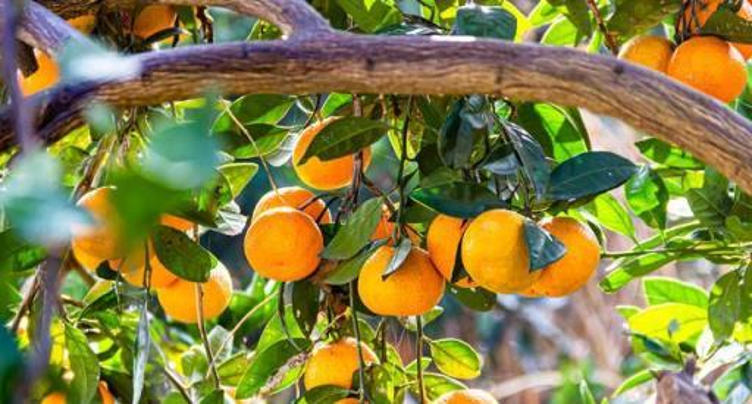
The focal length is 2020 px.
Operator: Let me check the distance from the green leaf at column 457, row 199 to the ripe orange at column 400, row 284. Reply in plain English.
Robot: The direct distance between the green leaf at column 457, row 199 and the ripe orange at column 400, row 284 works out to 9 cm.
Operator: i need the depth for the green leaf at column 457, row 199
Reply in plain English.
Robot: The distance between the lens and the green leaf at column 457, row 199 is 168 cm.
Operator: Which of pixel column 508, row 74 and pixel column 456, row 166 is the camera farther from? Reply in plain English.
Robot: For pixel column 508, row 74 versus pixel column 456, row 166, the deeper object is pixel column 456, row 166.
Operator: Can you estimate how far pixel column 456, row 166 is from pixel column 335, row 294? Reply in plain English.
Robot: A string stretched from pixel column 335, row 294 to pixel column 456, row 166 would measure 26 cm.
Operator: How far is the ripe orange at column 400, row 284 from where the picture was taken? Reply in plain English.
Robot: The distance between the lens and the ripe orange at column 400, row 284 is 170 cm.
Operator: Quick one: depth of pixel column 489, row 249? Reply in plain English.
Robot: From where the picture was taken, pixel column 489, row 249 is about 161 cm away.
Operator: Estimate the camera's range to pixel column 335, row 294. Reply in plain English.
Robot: In this image, the depth of pixel column 335, row 294 is roughly 189 cm.
